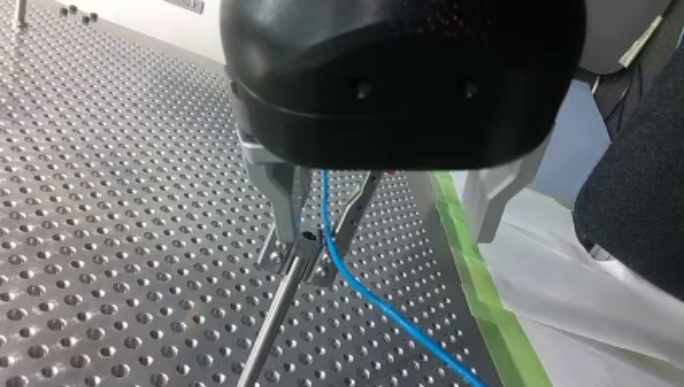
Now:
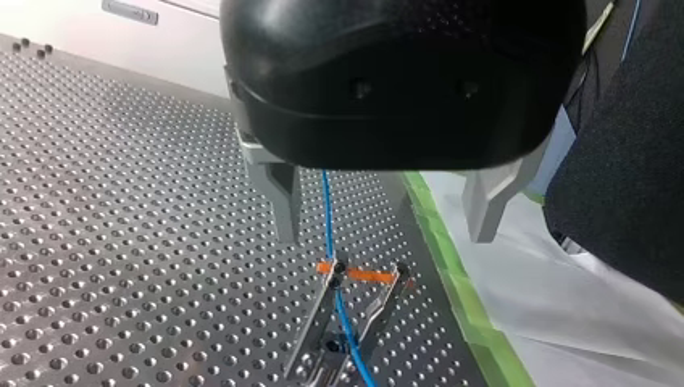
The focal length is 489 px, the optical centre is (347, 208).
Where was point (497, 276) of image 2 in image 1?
[515, 265]
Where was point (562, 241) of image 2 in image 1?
[591, 247]
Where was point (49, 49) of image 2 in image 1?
[94, 16]
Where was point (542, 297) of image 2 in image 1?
[561, 291]
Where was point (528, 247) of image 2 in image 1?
[552, 246]
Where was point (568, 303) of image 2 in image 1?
[589, 301]
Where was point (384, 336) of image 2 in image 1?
[387, 298]
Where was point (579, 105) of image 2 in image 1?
[621, 114]
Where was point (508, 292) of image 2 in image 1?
[525, 281]
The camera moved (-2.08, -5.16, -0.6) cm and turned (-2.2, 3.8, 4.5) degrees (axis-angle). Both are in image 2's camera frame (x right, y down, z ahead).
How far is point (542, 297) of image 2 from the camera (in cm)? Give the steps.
Match in image 1: (561, 291)
Lens distortion: small
Corrected for the turn = (561, 291) rotated by (2.2, -3.8, -4.5) degrees = (527, 255)
Shift in y = 255 - 297 = -42 px
Pixels from centre = 255 - 208 = 47 px
Depth = (focal length × move down - pixels from centre × move ahead) / shift = (489 × (-5.16) - 47 × (-0.6)) / (-42) = (-2523.24 - (-28.2)) / (-42) = -2495.04 / (-42) = 59.4 cm
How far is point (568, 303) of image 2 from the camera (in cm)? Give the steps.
Match in image 1: (589, 301)
Lens distortion: small
Corrected for the turn = (589, 301) rotated by (2.2, -3.8, -4.5) degrees = (554, 262)
Shift in y = 262 - 303 = -41 px
Pixels from centre = 262 - 208 = 54 px
Depth = (focal length × move down - pixels from centre × move ahead) / shift = (489 × (-5.16) - 54 × (-0.6)) / (-41) = (-2523.24 - (-32.4)) / (-41) = -2490.84 / (-41) = 60.8 cm
